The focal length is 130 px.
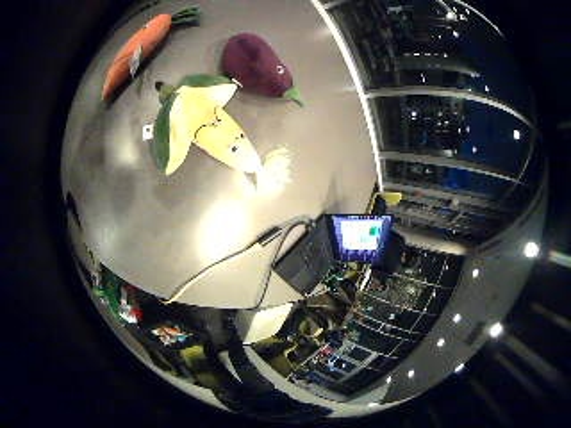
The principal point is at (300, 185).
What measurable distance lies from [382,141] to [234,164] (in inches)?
114.72

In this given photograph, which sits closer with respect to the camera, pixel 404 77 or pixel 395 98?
pixel 404 77

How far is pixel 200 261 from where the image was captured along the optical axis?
0.189 m

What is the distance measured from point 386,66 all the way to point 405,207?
389.0 centimetres

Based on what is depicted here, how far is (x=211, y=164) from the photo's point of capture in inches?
7.81

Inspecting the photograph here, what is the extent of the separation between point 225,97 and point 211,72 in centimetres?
6.4

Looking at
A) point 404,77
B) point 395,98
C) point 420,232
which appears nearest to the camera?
point 404,77

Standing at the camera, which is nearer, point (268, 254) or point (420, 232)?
point (268, 254)

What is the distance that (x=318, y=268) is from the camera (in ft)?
1.632

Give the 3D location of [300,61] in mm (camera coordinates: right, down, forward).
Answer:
(-6, -316, 290)

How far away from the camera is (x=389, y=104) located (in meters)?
2.657

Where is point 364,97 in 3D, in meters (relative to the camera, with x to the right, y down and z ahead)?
(0.858, -1.114, 1.574)

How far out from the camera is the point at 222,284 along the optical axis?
221 millimetres

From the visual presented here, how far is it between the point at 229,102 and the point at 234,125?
72mm

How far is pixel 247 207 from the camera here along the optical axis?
10.22 inches

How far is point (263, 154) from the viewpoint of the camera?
0.888ft

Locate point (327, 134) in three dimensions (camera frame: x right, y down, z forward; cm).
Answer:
(8.0, -14.1, 42.3)

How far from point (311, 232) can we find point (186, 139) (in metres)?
0.400

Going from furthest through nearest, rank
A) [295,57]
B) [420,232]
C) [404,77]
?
[420,232], [404,77], [295,57]

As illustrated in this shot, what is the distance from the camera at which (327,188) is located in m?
0.469

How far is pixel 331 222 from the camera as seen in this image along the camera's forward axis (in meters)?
0.467

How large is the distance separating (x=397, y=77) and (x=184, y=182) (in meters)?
4.183

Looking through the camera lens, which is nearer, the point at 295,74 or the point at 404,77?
the point at 295,74
